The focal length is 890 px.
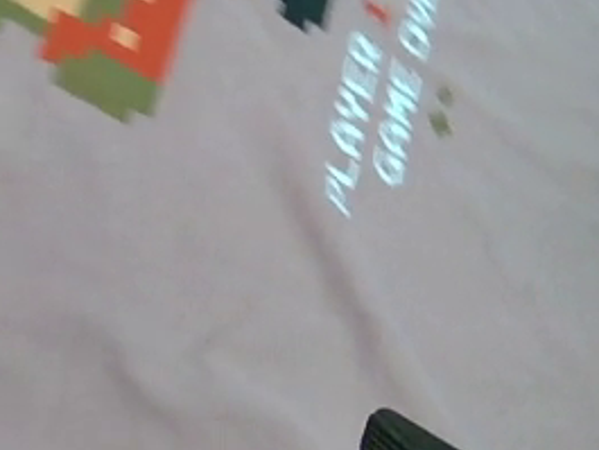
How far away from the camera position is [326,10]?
359mm

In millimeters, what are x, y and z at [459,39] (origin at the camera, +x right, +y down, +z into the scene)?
(66, -77, 401)

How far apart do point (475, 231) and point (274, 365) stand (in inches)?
4.59

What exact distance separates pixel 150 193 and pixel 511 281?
0.162 m

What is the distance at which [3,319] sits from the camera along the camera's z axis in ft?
0.799

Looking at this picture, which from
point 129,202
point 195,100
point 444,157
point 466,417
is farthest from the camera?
point 444,157

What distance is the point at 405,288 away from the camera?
1.112 feet

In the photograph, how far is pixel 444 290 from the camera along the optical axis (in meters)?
0.350

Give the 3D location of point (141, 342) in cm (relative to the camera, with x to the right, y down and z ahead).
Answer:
(-4.9, 3.6, 26.7)

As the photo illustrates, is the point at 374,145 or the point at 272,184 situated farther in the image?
the point at 374,145

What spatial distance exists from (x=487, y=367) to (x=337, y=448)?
0.081 m

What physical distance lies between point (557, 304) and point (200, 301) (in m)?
0.170

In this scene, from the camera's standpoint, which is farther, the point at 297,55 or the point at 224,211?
the point at 297,55

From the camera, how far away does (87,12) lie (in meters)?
0.294

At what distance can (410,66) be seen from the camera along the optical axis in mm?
377

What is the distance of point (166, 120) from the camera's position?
0.980 feet

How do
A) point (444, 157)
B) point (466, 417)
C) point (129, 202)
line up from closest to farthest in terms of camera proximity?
point (129, 202) → point (466, 417) → point (444, 157)

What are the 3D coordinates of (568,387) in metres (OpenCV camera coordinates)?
(0.107, 0.066, 0.374)

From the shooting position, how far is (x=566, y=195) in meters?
0.411

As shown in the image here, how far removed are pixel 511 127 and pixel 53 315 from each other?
0.229m

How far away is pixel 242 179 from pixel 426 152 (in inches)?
3.55

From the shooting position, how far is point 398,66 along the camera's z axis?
374mm
